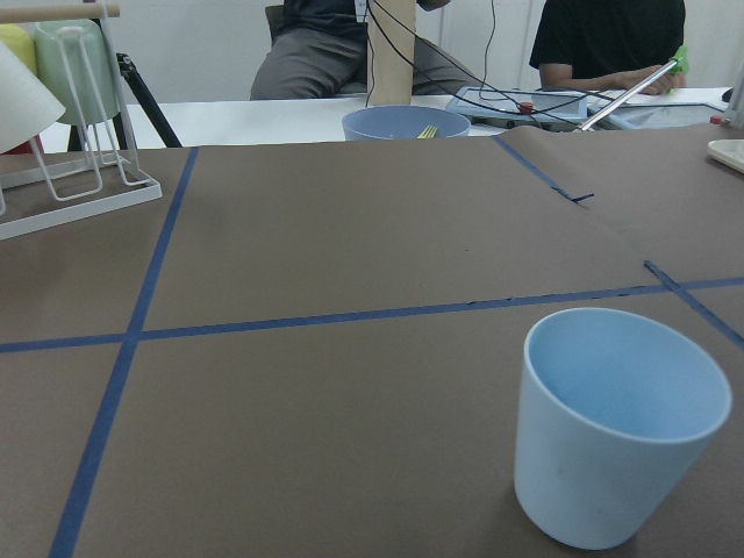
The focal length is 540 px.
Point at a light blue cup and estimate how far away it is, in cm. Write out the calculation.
Position in the image: (623, 400)
Edge pixels: (523, 507), (667, 326)
Size in the image = √((667 - 523)² + (507 - 326)²) = 231 px
Actual size ≈ 10.3 cm
Distance = focal length × actual size / size in the image = 540 × 10.3 / 231 = 24.1 cm
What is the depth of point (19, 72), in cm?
44.8
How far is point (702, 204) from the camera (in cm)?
57.0
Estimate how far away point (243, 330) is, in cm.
36.4
